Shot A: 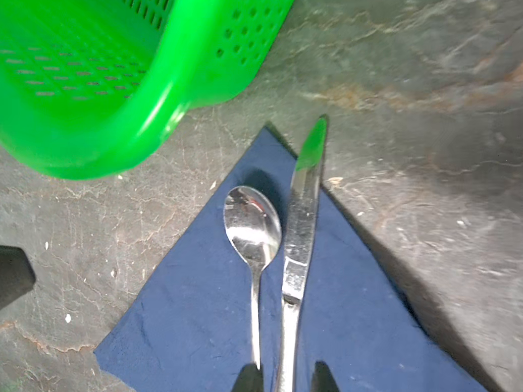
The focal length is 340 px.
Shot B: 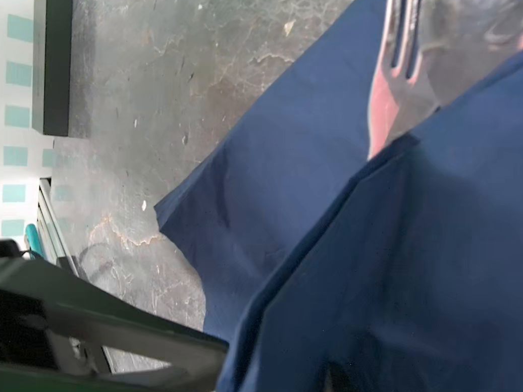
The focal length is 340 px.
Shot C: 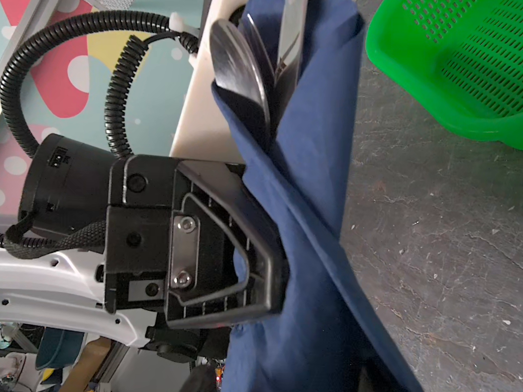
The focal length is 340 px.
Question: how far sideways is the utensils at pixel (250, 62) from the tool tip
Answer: For the utensils at pixel (250, 62): 0.010 metres left.

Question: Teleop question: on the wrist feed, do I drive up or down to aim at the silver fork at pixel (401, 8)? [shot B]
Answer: Move up in the image.

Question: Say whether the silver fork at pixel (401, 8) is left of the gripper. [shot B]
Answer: nope

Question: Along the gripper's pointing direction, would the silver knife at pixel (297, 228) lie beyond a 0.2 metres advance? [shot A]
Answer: nope

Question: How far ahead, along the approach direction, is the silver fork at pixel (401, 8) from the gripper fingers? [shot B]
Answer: Around 0.050 metres forward.

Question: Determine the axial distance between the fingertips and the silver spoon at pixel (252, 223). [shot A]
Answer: Looks like 0.105 metres.

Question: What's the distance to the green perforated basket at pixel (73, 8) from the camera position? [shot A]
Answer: Close to 0.207 metres.

